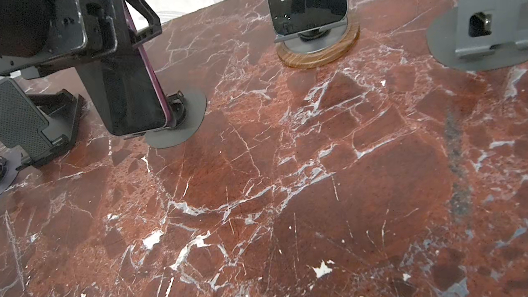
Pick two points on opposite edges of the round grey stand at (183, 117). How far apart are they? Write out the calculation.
Real size: about 8.2 cm
Opposite edges: (156, 148), (204, 95)
Size in pixels = sqrt((204 - 156)^2 + (148 - 95)^2) = 72 px
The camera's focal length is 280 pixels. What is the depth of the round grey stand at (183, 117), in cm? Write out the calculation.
Distance from the camera = focal length * real size / size in pixels = 280 * 8.2 / 72 = 31.9 cm
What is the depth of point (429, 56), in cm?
25.4
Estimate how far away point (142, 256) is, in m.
0.26
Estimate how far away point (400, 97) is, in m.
0.24
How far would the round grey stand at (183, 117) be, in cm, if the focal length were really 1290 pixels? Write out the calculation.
Distance from the camera = focal length * real size / size in pixels = 1290 * 8.2 / 72 = 146.9 cm
